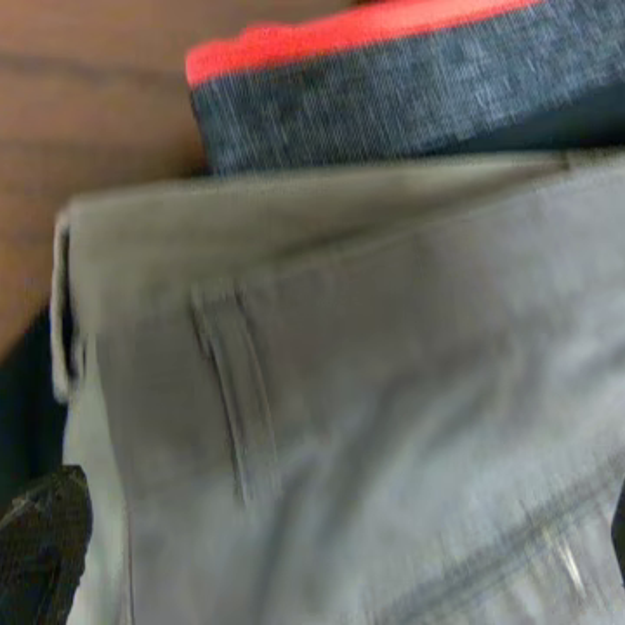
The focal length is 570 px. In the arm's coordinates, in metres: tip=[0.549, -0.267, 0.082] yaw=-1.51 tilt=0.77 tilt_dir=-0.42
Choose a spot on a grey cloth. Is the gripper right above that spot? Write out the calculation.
Grey cloth: at (398, 98)
Where the gripper would land: (259, 491)
Offset right in the picture ≈ 0.033 m
Offset up in the picture ≈ 0.116 m
Picture right, in the arm's axes = (cos(yaw), sin(yaw)) = (cos(-1.51), sin(-1.51)) = (0.061, -0.998)
Picture up, in the arm's axes = (-sin(yaw), cos(yaw)) = (0.998, 0.061)
Move = offset right × picture right + offset up × picture up = 0.033 × (0.061, -0.998) + 0.116 × (0.998, 0.061) = (0.118, -0.026) m
Goal = tip + move = (0.549, -0.267) + (0.118, -0.026) = (0.667, -0.293) m
Length of the move = √(0.118² + (-0.026)²) = 0.121 m
Lined up (within 0.02 m)? 0.121 ≥ 0.02, so no
